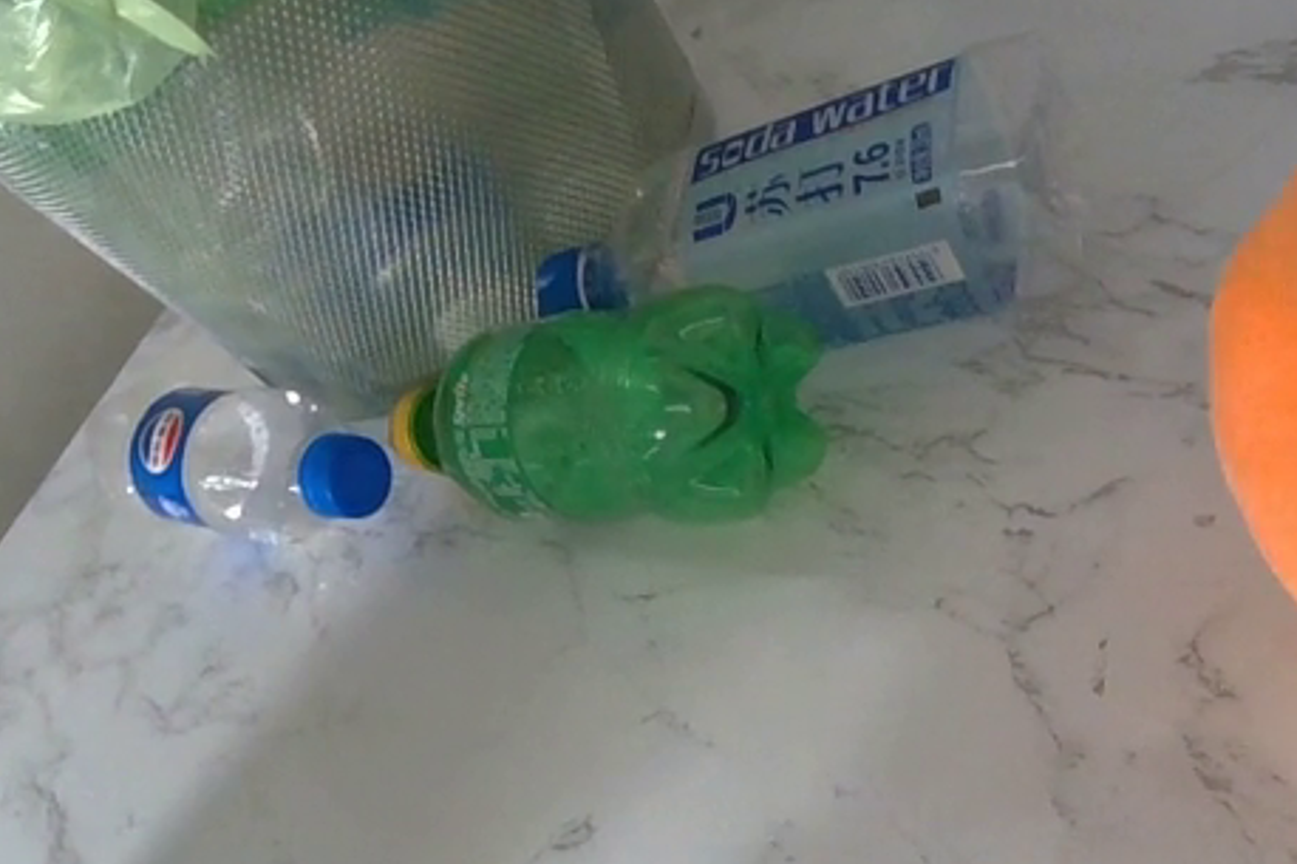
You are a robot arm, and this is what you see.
### Pushing it toward the image centre, which direction does the blue-labelled bottle near (856, 202) go: left or right?
left

### If columns are counted from the image's right edge, is the green bottle near (630, 415)'s column number minus the loose pale green liner's negative or positive?
negative

### Of the left or right border of the picture, which does the blue-labelled bottle near (856, 202) sit away from?
left

### If the green bottle near (630, 415) and the loose pale green liner traded places, would the loose pale green liner then be on the left or right of the green bottle near (630, 415) in the photo?
right

